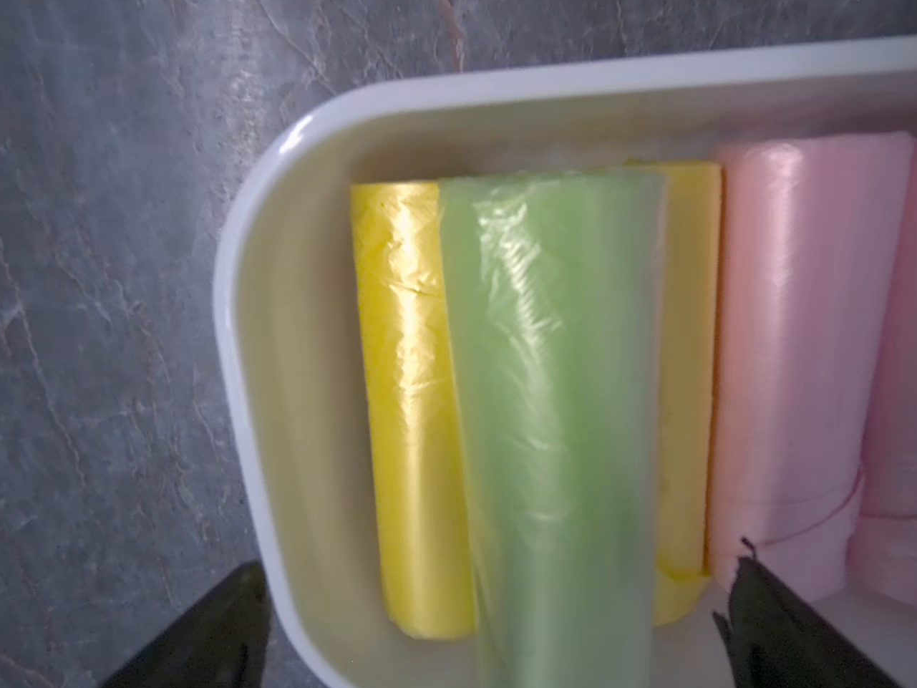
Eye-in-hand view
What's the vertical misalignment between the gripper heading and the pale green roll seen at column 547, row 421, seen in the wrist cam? up by 2.9 cm
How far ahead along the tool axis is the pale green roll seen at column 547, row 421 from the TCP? 1.4 cm
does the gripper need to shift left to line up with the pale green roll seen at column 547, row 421 no
